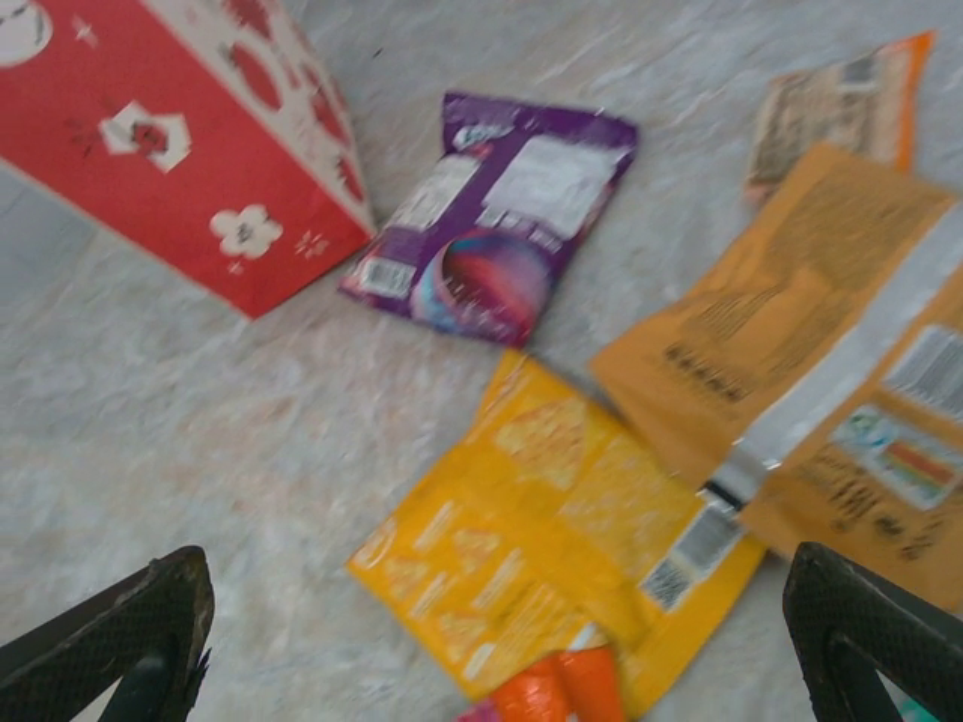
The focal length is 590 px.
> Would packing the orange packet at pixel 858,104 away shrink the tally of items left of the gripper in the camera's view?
no
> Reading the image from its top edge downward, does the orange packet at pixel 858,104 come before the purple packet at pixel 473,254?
yes
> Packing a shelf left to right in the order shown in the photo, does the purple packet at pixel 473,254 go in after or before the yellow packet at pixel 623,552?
before
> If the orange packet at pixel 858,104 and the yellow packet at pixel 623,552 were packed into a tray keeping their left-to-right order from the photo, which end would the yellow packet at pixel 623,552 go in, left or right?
left
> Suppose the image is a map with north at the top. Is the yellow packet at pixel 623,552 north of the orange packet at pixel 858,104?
no
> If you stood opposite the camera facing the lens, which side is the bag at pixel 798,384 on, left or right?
left
